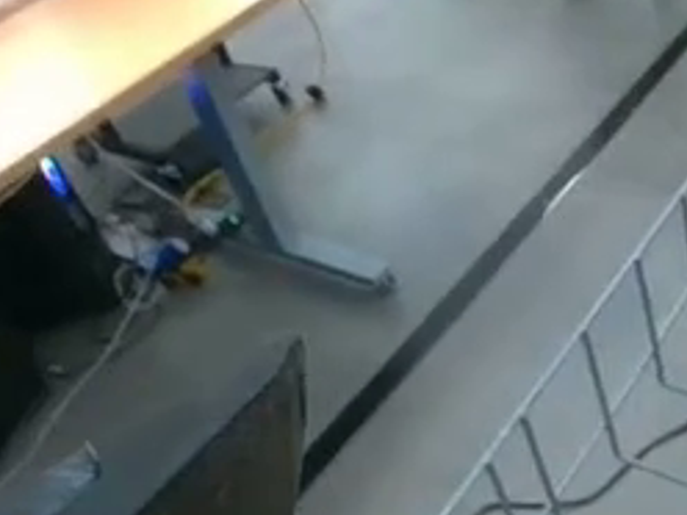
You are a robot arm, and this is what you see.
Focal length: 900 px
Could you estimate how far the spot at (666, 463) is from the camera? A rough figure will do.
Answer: Somewhere near 1.6 m.
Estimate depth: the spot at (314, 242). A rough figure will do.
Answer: Somewhere near 2.3 m.
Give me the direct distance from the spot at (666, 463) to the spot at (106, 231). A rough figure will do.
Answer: Straight line: 1.8 m.
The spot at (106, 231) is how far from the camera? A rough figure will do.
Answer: 2.7 m or so.
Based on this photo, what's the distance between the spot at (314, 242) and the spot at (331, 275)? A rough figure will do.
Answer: Around 0.1 m.
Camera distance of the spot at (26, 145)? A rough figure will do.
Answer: That's 1.5 m.
